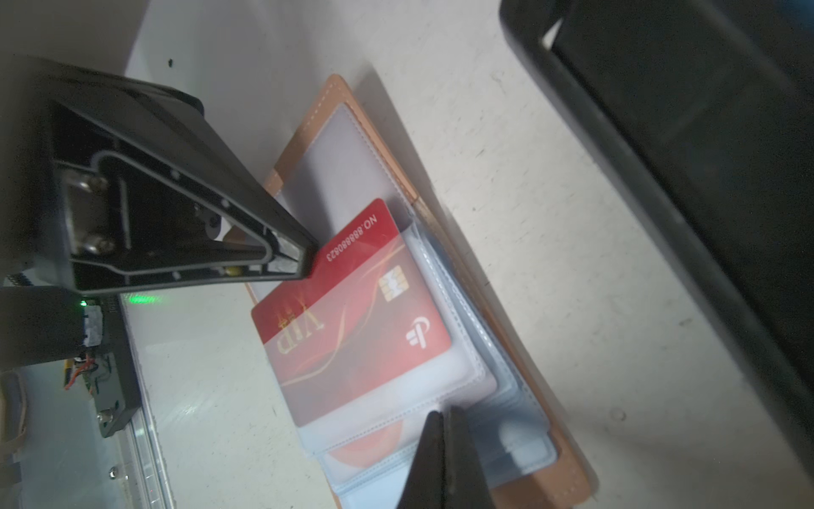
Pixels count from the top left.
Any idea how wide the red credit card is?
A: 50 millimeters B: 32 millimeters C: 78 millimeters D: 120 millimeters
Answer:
A
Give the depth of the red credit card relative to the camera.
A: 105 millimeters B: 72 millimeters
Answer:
A
